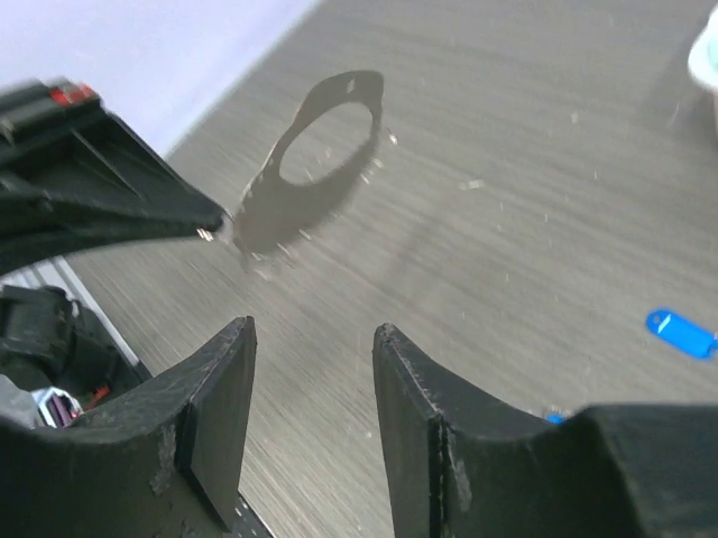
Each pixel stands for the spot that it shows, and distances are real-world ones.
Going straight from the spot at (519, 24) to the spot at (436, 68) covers 0.110 m.
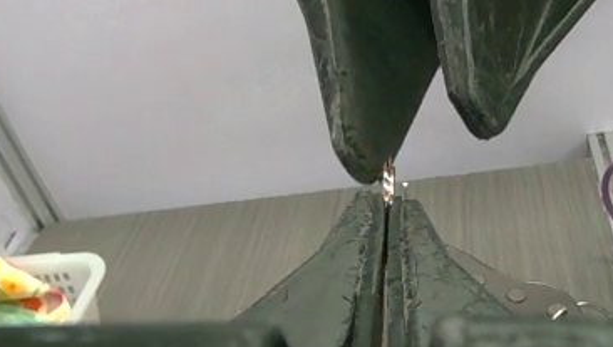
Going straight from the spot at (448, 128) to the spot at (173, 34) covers 0.334 m.
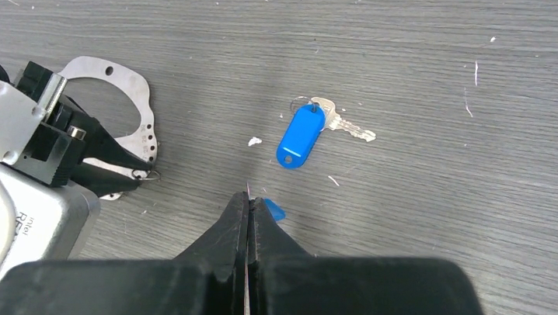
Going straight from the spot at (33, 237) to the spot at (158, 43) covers 0.218 m.
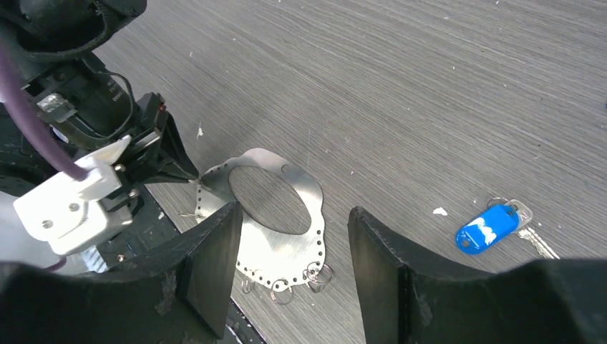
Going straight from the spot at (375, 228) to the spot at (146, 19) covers 0.524 m.
